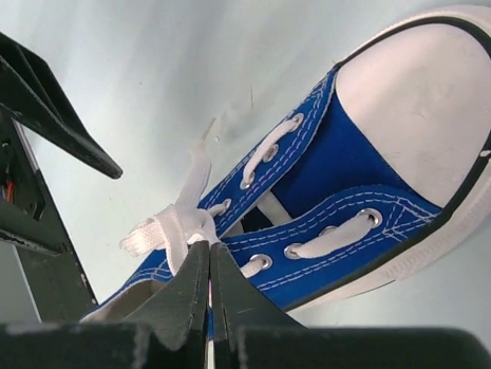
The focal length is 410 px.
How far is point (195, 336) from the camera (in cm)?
6.9
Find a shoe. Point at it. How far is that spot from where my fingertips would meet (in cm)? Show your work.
Where the fingertips would meet: pixel (210, 249), depth: about 14.9 cm
Shoe: pixel (407, 144), depth: about 14.7 cm
Forward = object depth - fingertip depth = 14.7 - 14.9 = -0.2 cm
Right of the fingertips: about 7.0 cm
Down from the fingertips: about -3.7 cm
Total distance = sqrt(forward^2 + right^2 + down^2) = sqrt((-0.2)^2 + 7.0^2 + (-3.7)^2) = 7.9 cm
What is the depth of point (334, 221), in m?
0.17
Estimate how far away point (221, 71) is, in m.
0.26
